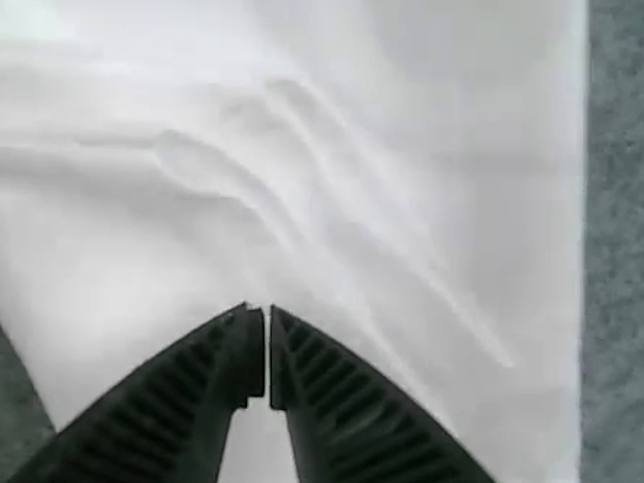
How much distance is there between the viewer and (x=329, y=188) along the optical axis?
0.464ft

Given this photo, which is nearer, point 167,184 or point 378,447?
point 378,447

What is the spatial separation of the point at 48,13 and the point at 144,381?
7.0 cm

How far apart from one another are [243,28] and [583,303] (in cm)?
10.9

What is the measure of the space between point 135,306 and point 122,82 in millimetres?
49

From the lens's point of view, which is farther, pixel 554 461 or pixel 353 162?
pixel 554 461

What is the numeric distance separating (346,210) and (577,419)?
0.308 feet

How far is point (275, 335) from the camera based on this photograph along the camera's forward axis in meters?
0.13

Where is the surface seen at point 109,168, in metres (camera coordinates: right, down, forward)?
(-0.042, -0.015, 0.131)

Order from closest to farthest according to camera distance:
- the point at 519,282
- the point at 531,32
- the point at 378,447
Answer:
1. the point at 378,447
2. the point at 531,32
3. the point at 519,282

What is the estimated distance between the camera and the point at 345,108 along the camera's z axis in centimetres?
13.8

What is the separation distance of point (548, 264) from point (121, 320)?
10.3 centimetres

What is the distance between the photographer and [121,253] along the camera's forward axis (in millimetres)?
140

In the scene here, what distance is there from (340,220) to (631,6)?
0.252ft

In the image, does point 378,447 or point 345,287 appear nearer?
point 378,447

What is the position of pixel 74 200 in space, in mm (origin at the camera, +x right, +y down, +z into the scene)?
(-50, -8, 133)

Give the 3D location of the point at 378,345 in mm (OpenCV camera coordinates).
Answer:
(13, 25, 157)

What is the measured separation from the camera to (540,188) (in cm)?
15.6

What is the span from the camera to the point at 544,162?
0.505 feet

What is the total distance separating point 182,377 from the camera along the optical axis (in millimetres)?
108

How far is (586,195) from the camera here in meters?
0.16

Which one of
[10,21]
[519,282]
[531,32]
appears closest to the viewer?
[10,21]

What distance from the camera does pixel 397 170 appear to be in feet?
0.47
